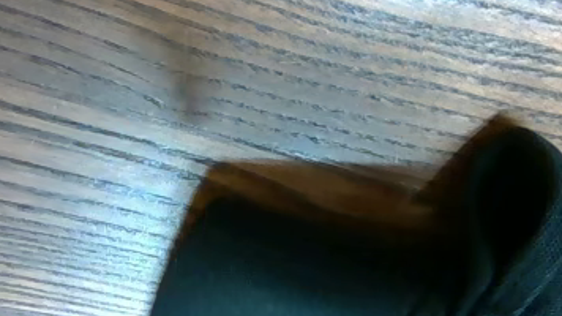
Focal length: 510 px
the depth at pixel (130, 201)? A rough figure will do.
About 14 centimetres

I want to know how far pixel (295, 108) is from the camera. A rough figure will do.
About 13 centimetres

Pick the nearer of pixel (543, 289) and pixel (24, 294).
Pixel (543, 289)

How far is pixel (393, 82) from me, looking through this camera? A rough figure will do.
About 12 centimetres

